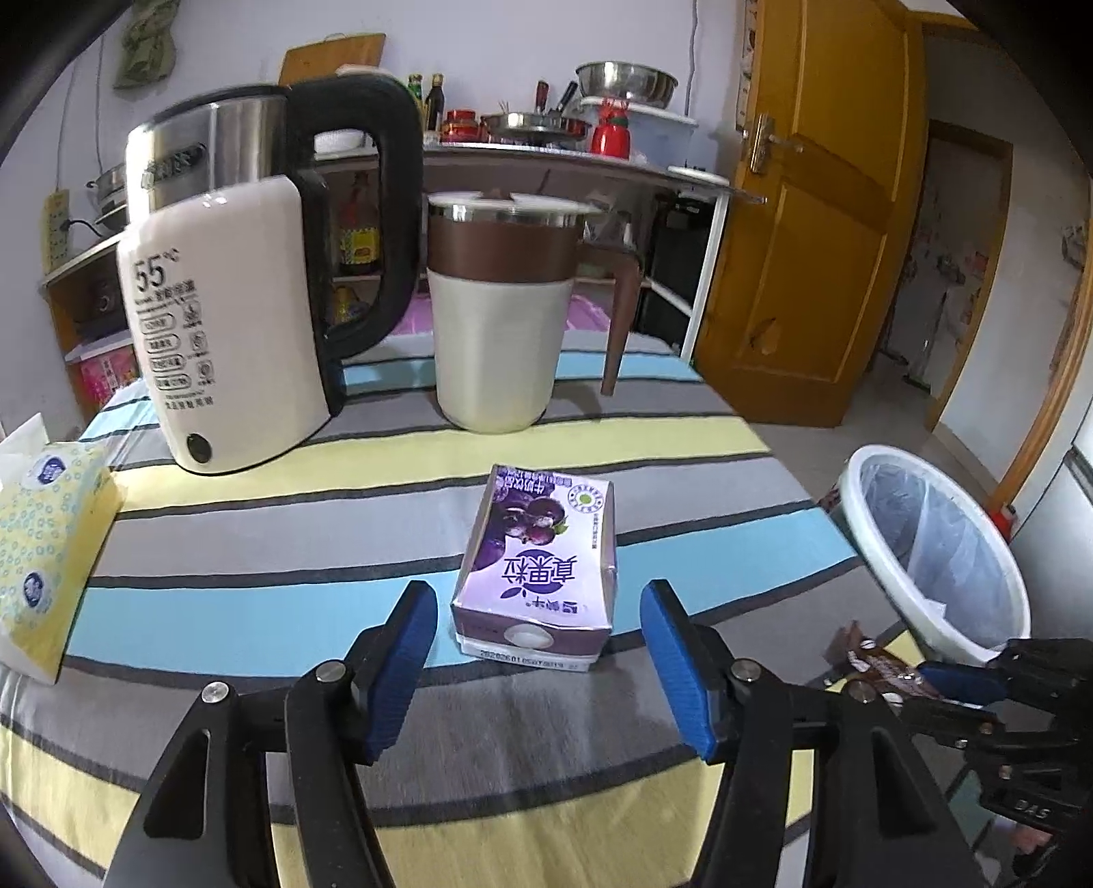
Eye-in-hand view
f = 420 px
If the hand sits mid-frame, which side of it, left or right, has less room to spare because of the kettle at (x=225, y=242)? Left
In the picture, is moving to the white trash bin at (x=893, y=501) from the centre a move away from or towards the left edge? Away from
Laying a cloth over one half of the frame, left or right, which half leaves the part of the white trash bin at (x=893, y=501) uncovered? Left
